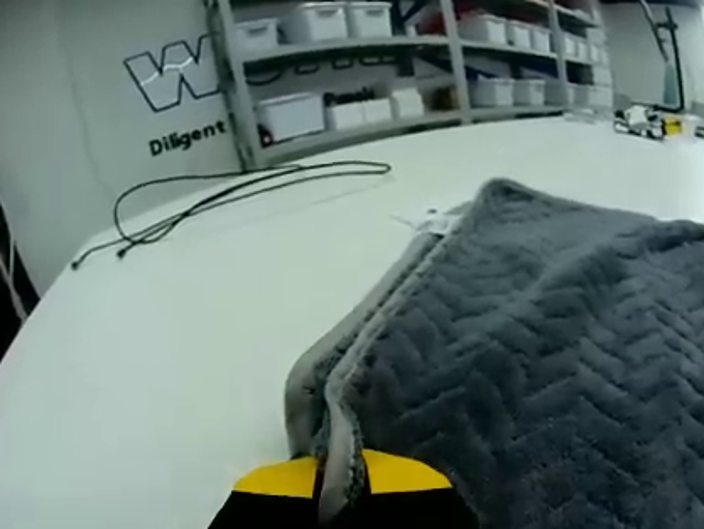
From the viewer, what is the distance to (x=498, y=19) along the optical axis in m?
2.305

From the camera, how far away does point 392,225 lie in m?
0.340

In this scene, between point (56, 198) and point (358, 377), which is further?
point (56, 198)

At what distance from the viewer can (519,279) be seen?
175 mm

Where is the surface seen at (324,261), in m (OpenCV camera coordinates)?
(-0.022, -0.003, 0.291)

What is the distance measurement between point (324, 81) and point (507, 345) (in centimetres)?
273.7

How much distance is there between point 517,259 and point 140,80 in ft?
8.411

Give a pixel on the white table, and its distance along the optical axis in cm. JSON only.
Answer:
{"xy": [181, 315], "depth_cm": 25.2}

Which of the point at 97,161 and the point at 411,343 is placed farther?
the point at 97,161

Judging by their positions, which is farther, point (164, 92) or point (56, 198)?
point (164, 92)

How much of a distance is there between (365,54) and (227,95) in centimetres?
113.8

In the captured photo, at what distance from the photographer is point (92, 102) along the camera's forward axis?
1.718m

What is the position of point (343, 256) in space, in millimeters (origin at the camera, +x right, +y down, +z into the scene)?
(-7, -7, 295)

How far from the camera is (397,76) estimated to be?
2.707 meters

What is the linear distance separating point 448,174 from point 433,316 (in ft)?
1.215

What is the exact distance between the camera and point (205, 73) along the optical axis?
2.065 meters

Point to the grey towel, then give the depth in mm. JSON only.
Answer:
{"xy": [603, 399], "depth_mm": 101}

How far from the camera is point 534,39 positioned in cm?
252.9

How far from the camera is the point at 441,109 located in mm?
2775
